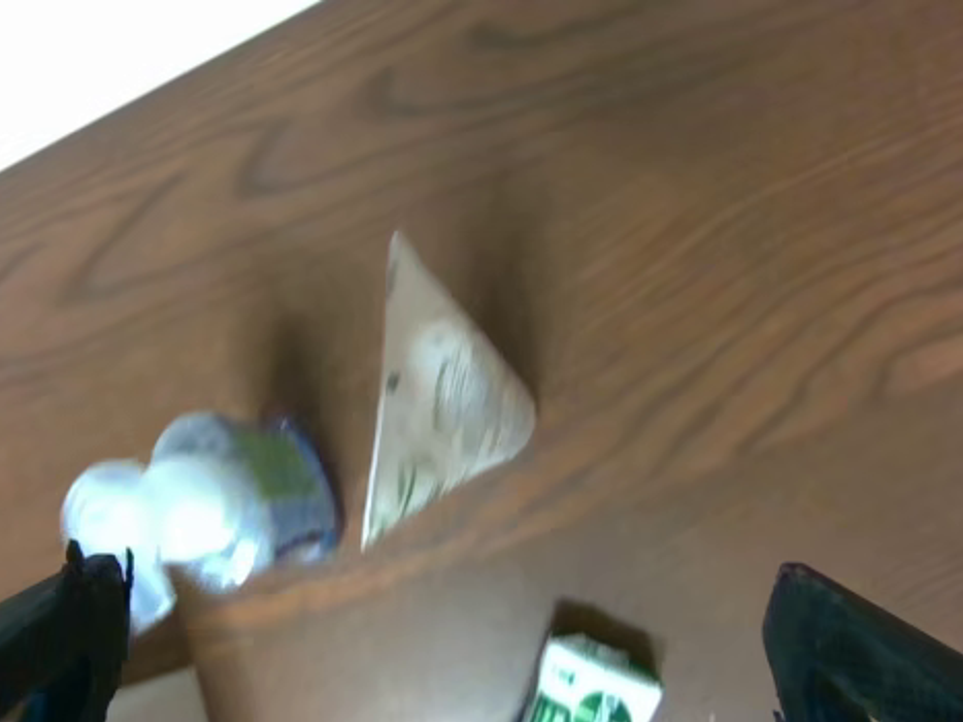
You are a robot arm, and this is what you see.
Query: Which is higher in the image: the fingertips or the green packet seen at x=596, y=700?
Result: In the image, the fingertips appear higher than the green packet seen at x=596, y=700.
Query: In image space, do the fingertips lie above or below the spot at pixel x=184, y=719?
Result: In the photo, the fingertips are above the spot at pixel x=184, y=719.
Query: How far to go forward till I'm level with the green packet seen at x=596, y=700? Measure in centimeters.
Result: Estimated 14.9 centimeters.
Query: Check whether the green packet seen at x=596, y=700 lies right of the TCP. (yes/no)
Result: yes
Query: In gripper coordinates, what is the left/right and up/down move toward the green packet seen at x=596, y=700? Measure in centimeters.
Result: You'd move 7.0 centimeters right and 20.0 centimeters down.
